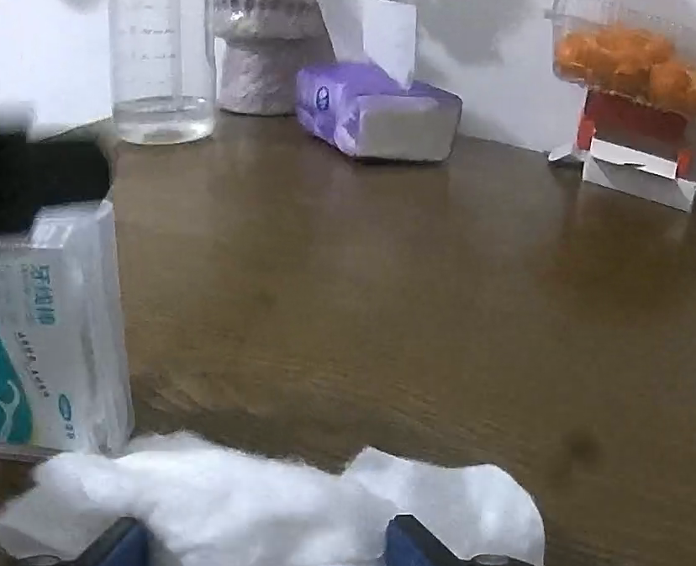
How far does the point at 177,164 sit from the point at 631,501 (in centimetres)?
42.1

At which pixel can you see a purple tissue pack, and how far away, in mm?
(371, 103), 505 mm

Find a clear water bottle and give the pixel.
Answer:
(162, 4)

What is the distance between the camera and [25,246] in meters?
0.145

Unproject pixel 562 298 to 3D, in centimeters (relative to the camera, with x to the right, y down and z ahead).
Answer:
(11.8, 0.5, 33.0)

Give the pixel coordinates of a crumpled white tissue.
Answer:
[276, 525]

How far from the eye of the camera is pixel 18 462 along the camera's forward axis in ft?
0.575

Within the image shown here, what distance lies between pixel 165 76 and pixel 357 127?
18.4 centimetres

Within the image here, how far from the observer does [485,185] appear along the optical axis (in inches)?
20.21

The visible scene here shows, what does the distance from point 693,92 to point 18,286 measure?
1.816ft

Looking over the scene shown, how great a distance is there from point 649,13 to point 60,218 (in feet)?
2.182

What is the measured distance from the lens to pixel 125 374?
184 mm

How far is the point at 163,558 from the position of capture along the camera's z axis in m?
0.117

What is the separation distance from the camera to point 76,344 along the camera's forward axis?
15.7 cm

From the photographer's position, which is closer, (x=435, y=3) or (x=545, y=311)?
(x=545, y=311)

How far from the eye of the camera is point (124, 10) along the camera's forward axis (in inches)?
19.86

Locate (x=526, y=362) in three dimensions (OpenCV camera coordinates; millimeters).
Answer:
(78, 32, 265)

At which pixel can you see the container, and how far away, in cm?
(40, 348), 15.7 cm

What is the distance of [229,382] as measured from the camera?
0.229 m

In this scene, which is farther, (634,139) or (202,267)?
(634,139)

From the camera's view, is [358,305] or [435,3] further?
[435,3]
